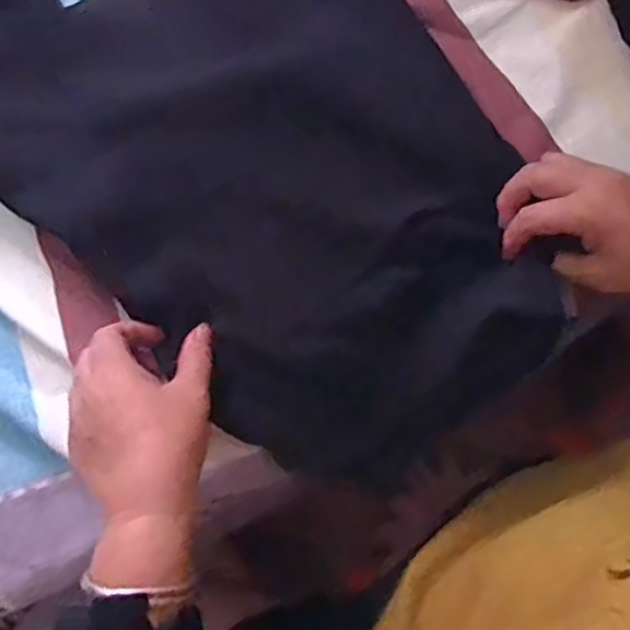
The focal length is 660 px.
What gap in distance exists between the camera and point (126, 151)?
1.562ft

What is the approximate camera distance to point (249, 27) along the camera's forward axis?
18.73 inches

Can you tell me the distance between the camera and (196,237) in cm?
46.3

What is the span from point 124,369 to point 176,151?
0.568 feet

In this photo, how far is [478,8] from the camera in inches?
17.29

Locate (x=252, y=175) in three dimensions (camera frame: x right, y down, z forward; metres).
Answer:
(-0.042, -0.103, 0.467)

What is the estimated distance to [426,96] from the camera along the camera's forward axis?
42.8 cm

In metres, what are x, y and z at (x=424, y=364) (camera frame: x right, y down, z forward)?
(0.072, 0.028, 0.415)

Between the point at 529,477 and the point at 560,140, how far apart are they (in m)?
0.228

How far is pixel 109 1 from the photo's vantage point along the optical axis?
19.32 inches

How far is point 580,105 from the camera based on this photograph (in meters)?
0.422

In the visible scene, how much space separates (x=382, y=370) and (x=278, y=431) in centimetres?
7.3

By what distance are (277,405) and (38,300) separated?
17.2 centimetres

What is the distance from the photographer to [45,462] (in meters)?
0.446

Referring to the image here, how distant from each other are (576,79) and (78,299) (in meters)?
0.367

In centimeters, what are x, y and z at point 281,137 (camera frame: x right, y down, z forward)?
(-2.2, -13.1, 46.5)

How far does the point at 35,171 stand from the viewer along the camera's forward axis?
0.465m
